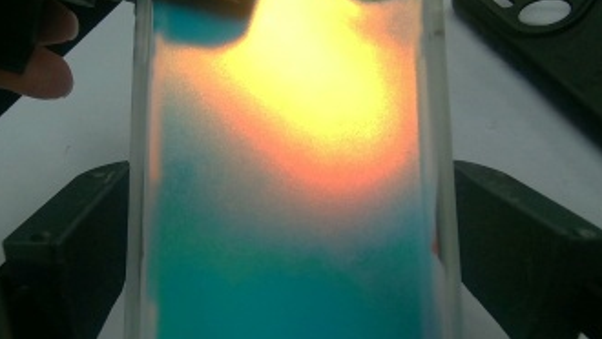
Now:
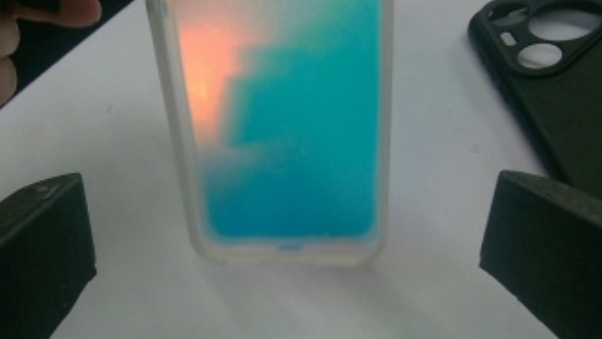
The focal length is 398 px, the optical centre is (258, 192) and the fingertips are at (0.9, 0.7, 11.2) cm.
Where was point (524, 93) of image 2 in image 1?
[537, 54]
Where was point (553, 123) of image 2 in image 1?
[584, 78]
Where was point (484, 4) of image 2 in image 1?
out of view
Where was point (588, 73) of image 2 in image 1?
out of view
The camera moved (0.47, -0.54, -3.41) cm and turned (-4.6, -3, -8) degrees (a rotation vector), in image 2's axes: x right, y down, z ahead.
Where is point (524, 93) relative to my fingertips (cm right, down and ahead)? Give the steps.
Same point in image 1: (537, 54)
Lens distortion: small
With the camera's turn undone = (537, 54) rotated by (4.6, 3, 8) degrees = (598, 56)
Shift in x = 598 - 524 = 74 px
Pixels from centre = 598 - 258 = 340 px
Depth = (focal length · move right - pixels from centre · move ahead) / shift = (398 · 0.47 - 340 · (-3.41)) / 74 = (187.06 - (-1159.4)) / 74 = 1346.46 / 74 = 18.2 cm
Right of the camera ≈ 12.3 cm
Down from the camera ≈ -4.6 cm
From the fingertips = (right, down, depth) - fingertips = (12.3, -4.6, 18.2) - (0.9, 0.7, 11.2) = (11.4, -5.3, 7.0) cm
Would the fingertips close on that exact spot? no
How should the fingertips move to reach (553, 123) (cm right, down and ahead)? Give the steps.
Same point in image 1: (584, 78)
Lens distortion: small
With the camera's turn undone = (584, 78) rotated by (4.6, 3, 8) degrees = (645, 88)
Shift in x = 645 - 553 = 92 px
Pixels from centre = 645 - 258 = 387 px
Depth = (focal length · move right - pixels from centre · move ahead) / shift = (398 · 0.47 - 387 · (-3.41)) / 92 = (187.06 - (-1319.67)) / 92 = 1506.73 / 92 = 16.4 cm
Right of the camera ≈ 12.3 cm
Down from the camera ≈ -2.9 cm
From the fingertips = (right, down, depth) - fingertips = (12.3, -2.9, 16.4) - (0.9, 0.7, 11.2) = (11.4, -3.6, 5.2) cm
Would the fingertips close on that exact spot? no
